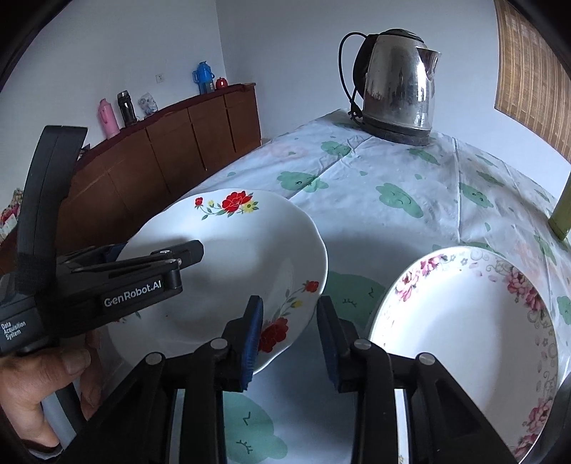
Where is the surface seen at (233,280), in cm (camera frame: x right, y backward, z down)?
(-4.2, -16.8, 2.7)

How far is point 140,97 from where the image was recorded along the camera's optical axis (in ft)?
4.247

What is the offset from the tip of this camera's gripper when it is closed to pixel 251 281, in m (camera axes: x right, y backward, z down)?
(-0.029, -0.036, -0.009)

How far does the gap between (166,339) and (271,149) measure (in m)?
0.311

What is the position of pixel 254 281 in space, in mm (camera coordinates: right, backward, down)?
(-25, -165, 27)

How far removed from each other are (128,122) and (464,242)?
204.0 centimetres

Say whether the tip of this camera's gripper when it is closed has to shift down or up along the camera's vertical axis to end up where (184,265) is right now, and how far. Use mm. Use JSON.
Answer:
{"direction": "up", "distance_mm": 22}

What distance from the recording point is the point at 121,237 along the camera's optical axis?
1374mm

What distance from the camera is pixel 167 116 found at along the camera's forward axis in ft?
4.212

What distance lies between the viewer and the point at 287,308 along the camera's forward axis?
129 mm

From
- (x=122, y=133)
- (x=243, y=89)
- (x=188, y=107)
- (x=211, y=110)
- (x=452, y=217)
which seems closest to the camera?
(x=452, y=217)

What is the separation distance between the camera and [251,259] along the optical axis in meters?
0.178

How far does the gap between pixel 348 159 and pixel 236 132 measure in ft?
6.602

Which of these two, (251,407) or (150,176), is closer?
(251,407)

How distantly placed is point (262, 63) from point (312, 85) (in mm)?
595

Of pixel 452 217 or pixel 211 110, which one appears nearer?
pixel 452 217

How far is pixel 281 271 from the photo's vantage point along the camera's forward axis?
0.528 feet

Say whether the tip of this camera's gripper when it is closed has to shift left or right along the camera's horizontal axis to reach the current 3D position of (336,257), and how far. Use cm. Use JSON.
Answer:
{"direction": "right", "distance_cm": 3.8}

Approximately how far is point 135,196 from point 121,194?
122mm

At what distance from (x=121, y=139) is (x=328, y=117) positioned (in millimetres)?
1475

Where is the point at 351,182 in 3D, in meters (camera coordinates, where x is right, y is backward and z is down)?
(0.077, -0.251, -0.077)

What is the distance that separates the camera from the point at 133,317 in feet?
0.415

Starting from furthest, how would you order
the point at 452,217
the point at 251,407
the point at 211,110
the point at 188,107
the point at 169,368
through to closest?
the point at 211,110 > the point at 188,107 > the point at 452,217 > the point at 251,407 > the point at 169,368

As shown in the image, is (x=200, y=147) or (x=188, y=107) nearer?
(x=188, y=107)

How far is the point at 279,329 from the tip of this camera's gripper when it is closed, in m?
0.018

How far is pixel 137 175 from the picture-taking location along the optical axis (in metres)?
1.309

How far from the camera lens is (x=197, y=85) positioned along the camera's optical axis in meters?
1.693
